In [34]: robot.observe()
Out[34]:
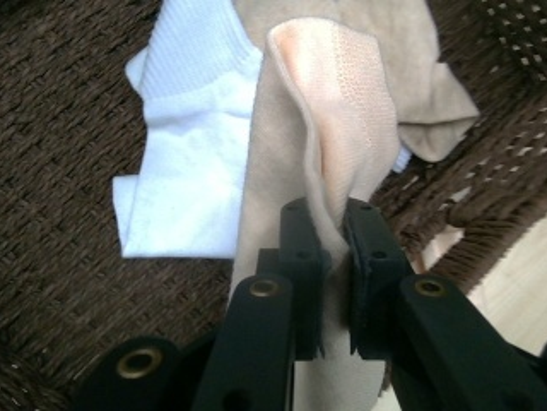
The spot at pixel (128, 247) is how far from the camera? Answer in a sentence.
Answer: The camera's distance to the spot at pixel (128, 247) comes out to 21.5 cm.
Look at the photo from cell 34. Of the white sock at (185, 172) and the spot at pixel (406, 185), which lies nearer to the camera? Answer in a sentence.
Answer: The white sock at (185, 172) and the spot at pixel (406, 185) differ in depth, and the closer of them is the white sock at (185, 172).
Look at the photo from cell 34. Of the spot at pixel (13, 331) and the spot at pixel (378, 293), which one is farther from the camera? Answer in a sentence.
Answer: Of the spot at pixel (378, 293) and the spot at pixel (13, 331), the more remote from the camera is the spot at pixel (13, 331).
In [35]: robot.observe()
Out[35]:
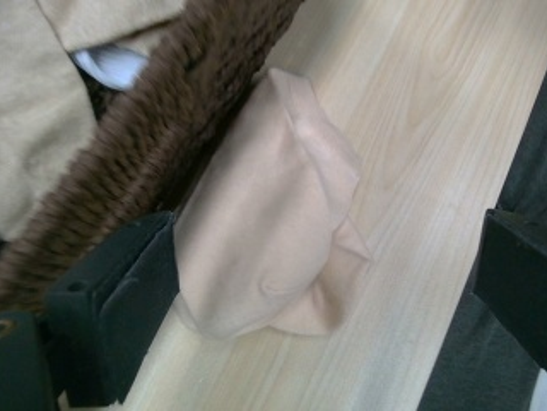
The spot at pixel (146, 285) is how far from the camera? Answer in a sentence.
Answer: The camera sees the spot at pixel (146, 285) at a depth of 8.1 cm.
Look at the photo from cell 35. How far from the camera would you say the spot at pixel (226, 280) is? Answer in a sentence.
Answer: From the lens, the spot at pixel (226, 280) is about 19.2 cm away.
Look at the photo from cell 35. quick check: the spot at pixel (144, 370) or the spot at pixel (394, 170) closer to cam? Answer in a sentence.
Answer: Between the spot at pixel (144, 370) and the spot at pixel (394, 170), the one closer to the camera is the spot at pixel (144, 370).
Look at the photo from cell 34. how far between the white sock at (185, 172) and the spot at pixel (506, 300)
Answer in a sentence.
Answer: A string stretched from the white sock at (185, 172) to the spot at pixel (506, 300) would measure 26.0 cm.
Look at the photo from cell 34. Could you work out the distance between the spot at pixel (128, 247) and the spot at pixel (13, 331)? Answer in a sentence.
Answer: From the spot at pixel (128, 247) to the spot at pixel (13, 331) it is 8.1 cm.
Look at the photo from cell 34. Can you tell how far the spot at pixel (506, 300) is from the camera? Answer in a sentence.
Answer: The spot at pixel (506, 300) is at a depth of 28.1 cm.
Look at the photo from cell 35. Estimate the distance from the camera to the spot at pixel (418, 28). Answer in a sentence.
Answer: The spot at pixel (418, 28) is at a depth of 23.6 cm.
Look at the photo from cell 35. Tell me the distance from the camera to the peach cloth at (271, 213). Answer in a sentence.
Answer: Along the camera's viewing axis, the peach cloth at (271, 213) is 20.3 cm out.
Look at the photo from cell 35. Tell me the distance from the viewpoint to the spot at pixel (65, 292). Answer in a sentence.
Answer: From the look of it, the spot at pixel (65, 292) is 6.2 cm from the camera.
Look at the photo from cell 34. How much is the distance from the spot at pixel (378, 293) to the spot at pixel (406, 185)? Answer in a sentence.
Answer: The spot at pixel (378, 293) and the spot at pixel (406, 185) are 19.9 cm apart.
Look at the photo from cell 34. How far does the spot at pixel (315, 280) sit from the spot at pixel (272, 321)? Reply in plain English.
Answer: Straight-line distance, the spot at pixel (272, 321) to the spot at pixel (315, 280): 1.7 cm.
